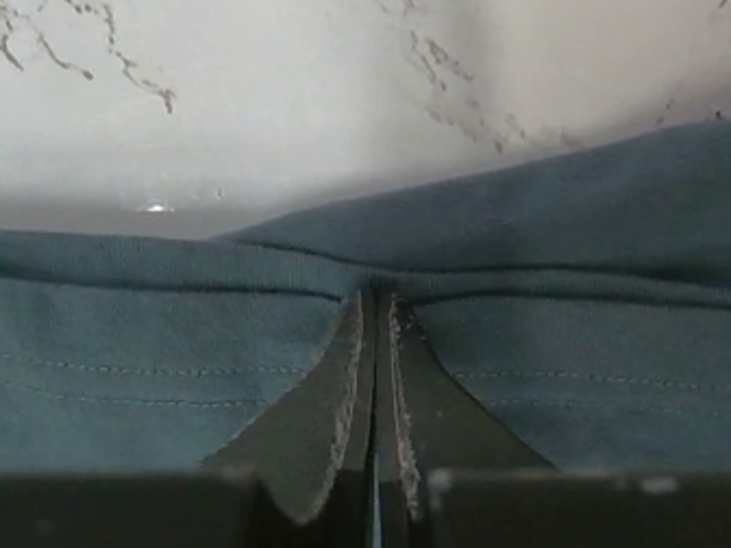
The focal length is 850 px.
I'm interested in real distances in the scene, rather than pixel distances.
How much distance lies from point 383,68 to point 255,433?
84 millimetres

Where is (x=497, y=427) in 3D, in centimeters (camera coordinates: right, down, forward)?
(1.4, 1.6, 9.2)

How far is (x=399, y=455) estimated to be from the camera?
85 mm

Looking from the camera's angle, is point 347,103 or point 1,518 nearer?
point 1,518

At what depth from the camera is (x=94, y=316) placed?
15.1 cm

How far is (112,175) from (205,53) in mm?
30

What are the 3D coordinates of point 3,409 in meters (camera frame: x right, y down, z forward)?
(-0.065, 0.024, 0.157)

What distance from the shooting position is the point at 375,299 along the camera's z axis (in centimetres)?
14.8

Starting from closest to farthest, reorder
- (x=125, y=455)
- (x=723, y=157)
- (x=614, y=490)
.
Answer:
1. (x=614, y=490)
2. (x=723, y=157)
3. (x=125, y=455)

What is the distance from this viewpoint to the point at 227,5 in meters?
0.15

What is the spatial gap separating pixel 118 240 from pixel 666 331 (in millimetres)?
96

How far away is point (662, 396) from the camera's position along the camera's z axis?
147 millimetres

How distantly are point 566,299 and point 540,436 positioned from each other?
0.084 ft

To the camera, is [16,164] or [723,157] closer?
[723,157]

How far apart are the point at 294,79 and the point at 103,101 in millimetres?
37

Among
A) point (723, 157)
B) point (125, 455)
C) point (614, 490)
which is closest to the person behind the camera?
point (614, 490)

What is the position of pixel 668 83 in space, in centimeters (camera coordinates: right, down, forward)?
(5.5, -3.4, 15.0)

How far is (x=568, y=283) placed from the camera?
14.5cm

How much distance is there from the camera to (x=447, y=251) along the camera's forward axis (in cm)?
14.6

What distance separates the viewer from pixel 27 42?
158mm

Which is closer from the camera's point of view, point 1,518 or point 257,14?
point 1,518

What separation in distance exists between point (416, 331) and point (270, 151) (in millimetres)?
50

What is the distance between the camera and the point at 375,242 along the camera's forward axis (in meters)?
0.15
